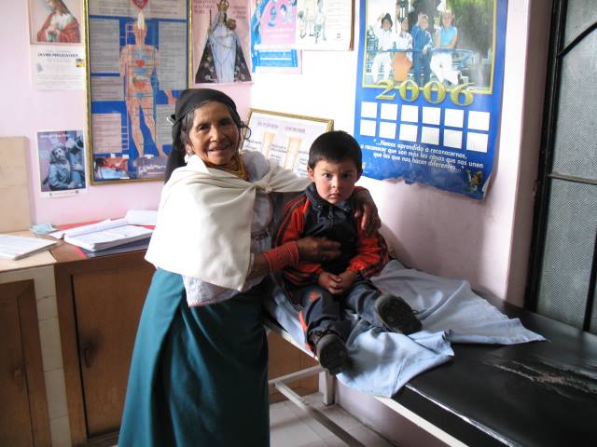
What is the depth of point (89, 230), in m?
2.660
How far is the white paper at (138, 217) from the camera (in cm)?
279.9
